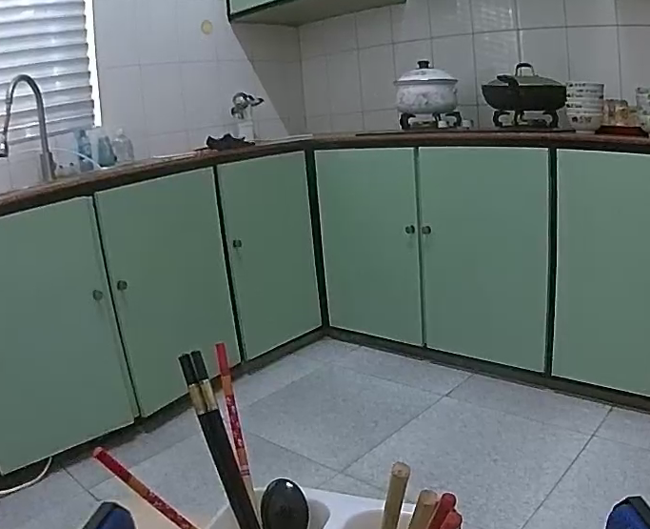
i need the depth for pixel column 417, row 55 Depth: 232.5 cm.
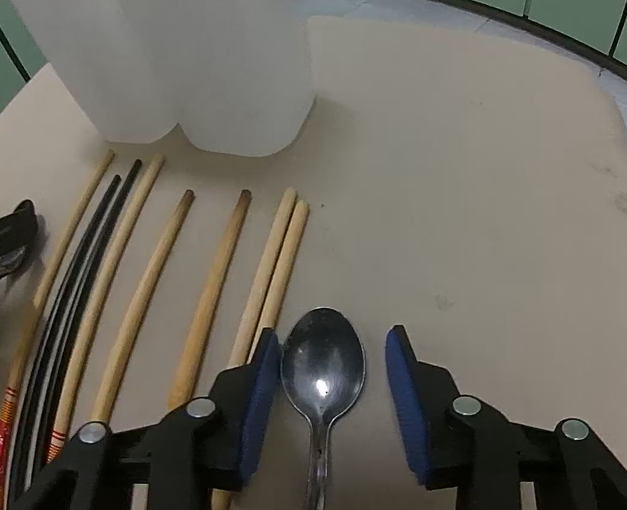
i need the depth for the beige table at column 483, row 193 Depth: 14.6 cm.
